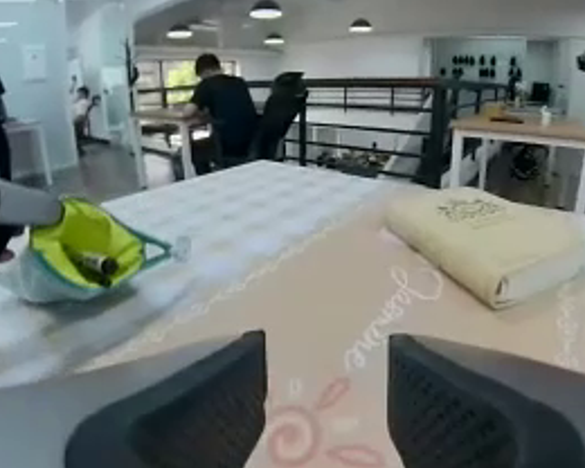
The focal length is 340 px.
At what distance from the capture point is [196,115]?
237.0cm

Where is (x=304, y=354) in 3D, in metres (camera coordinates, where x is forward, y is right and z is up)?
(0.271, 0.009, -0.096)

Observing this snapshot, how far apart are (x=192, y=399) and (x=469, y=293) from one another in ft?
1.041

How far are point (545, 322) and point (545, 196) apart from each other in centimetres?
300.9

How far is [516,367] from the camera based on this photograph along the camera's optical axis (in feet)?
0.225

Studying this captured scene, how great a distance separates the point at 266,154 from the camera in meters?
2.300

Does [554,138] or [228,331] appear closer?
[228,331]

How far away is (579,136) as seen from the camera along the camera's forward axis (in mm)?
1313

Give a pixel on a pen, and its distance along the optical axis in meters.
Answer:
(97,259), 0.272 meters

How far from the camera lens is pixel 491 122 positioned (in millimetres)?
1703

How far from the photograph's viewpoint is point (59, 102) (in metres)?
4.041

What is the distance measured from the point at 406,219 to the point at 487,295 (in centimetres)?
16.3

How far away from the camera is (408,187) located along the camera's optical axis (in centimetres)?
63.4

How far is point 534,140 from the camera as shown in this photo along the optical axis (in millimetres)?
1452

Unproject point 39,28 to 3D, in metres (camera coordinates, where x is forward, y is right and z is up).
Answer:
(3.516, -3.489, 2.568)

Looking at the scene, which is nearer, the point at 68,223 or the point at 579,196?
the point at 68,223

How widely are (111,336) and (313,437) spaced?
0.636 ft

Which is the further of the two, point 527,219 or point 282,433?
point 527,219
